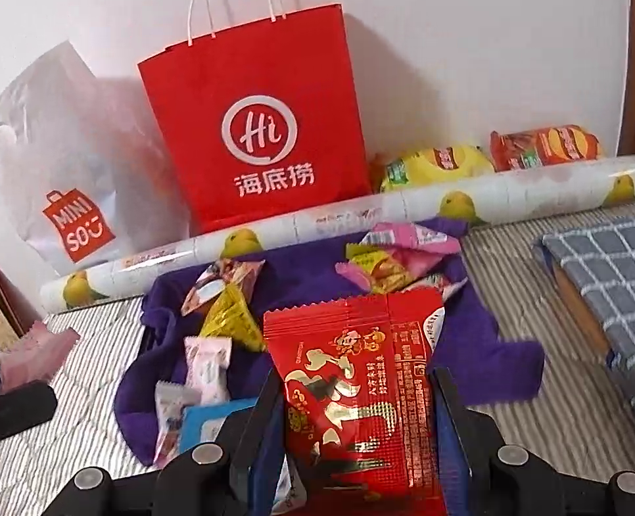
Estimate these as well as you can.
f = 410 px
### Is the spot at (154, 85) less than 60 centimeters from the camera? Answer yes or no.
yes

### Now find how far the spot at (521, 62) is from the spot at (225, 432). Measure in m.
Roughly 0.598 meters.

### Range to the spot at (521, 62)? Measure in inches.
Somewhere near 19.0 inches.

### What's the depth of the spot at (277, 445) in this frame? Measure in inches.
About 3.6 inches.

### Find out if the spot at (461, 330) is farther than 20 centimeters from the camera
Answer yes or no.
yes

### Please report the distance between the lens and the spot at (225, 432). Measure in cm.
Its depth is about 8.6 centimeters.

